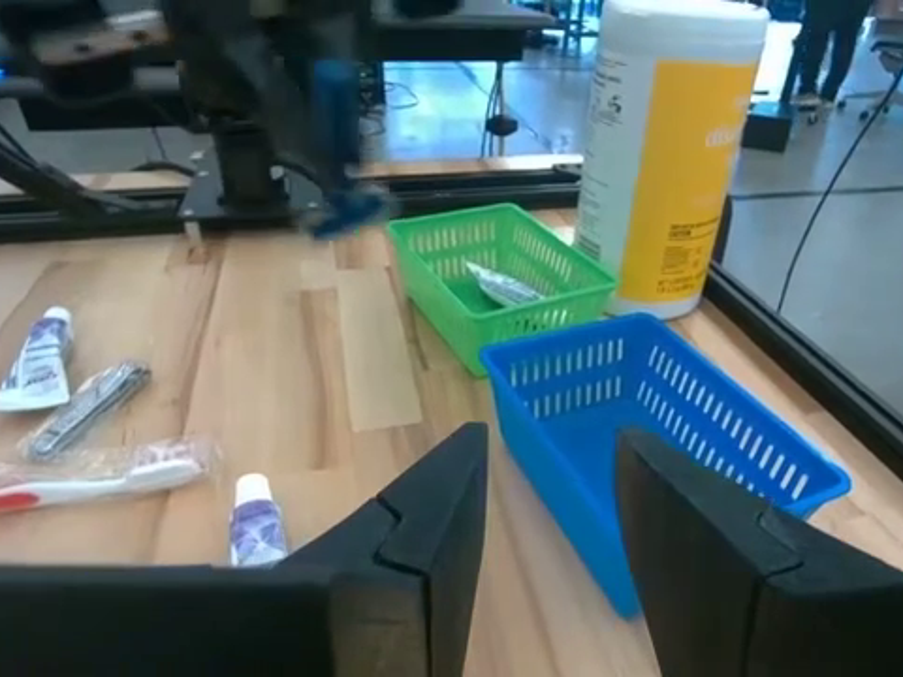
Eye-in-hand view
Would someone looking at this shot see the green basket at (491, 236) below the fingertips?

no

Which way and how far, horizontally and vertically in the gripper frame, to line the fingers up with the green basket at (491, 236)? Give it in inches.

0.9 left, 1.6 down

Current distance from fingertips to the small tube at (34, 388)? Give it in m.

0.371

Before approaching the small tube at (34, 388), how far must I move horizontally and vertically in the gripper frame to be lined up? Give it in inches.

11.1 left, 3.6 down

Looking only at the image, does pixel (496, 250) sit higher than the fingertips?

yes

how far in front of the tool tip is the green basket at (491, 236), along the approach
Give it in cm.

40.8

